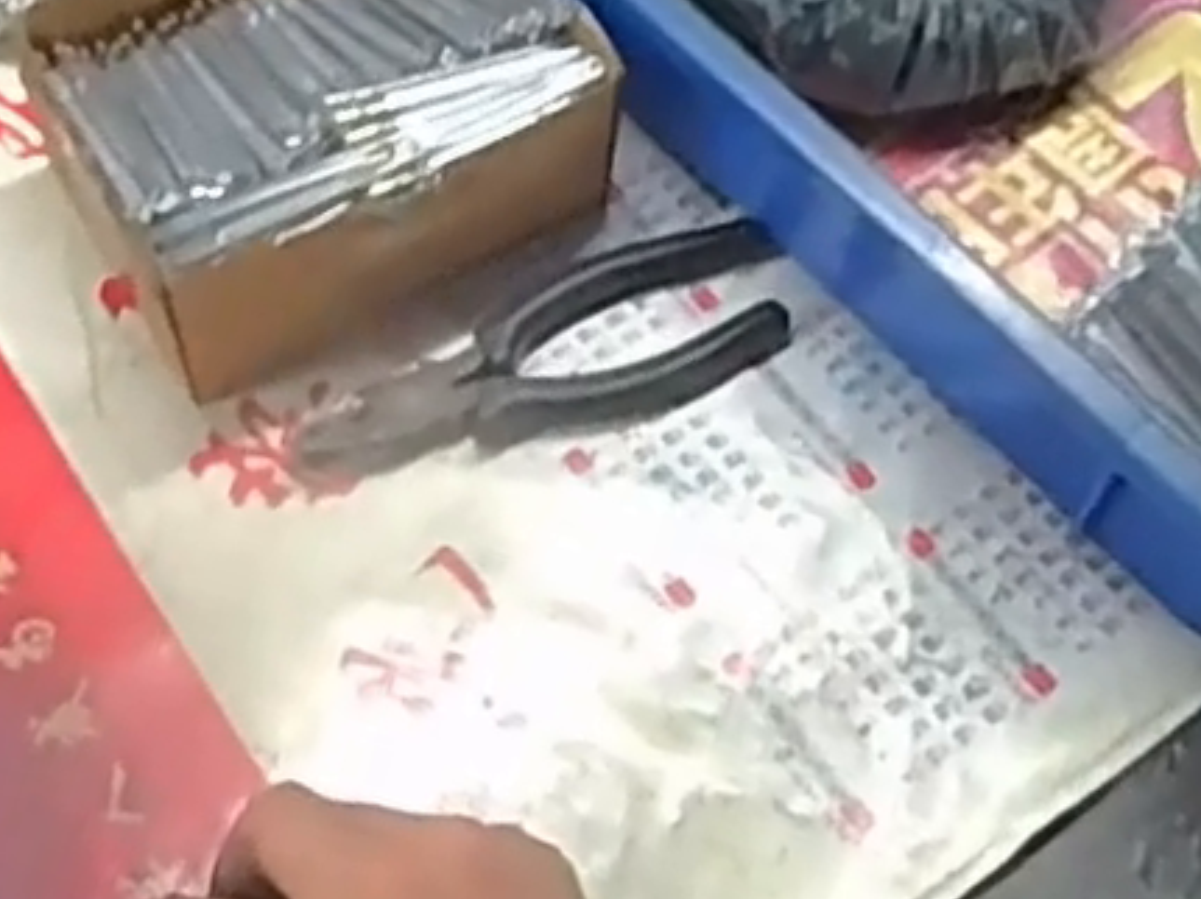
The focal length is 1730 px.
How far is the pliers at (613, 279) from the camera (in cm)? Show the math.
Edge pixels: (292, 446), (778, 300)
True size across the line of sight ~ 16.3 cm
Size in the image = sqrt((778 - 292)**2 + (446 - 300)**2) = 507 px
Distance from the camera = focal length * true size / size in the image = 1730 * 16.3 / 507 = 55.6 cm
